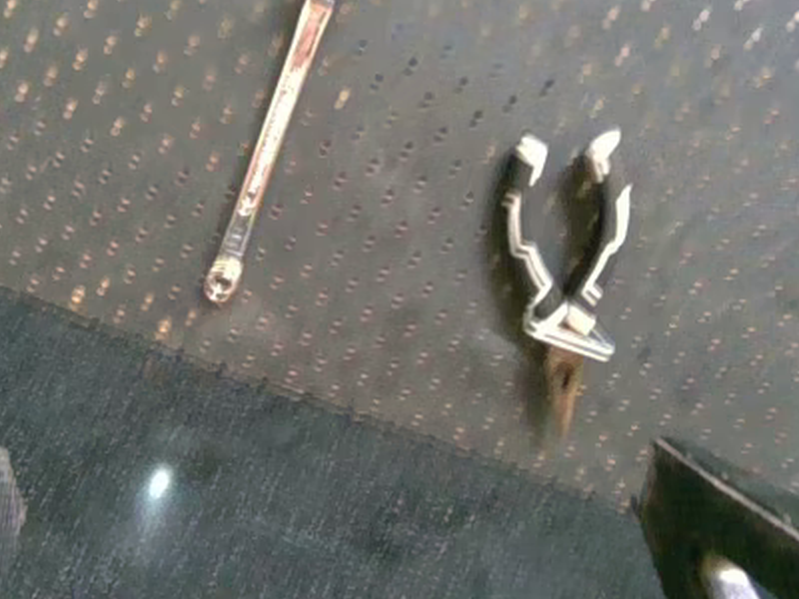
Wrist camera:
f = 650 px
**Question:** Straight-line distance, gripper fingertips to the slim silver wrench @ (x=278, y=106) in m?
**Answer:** 0.243

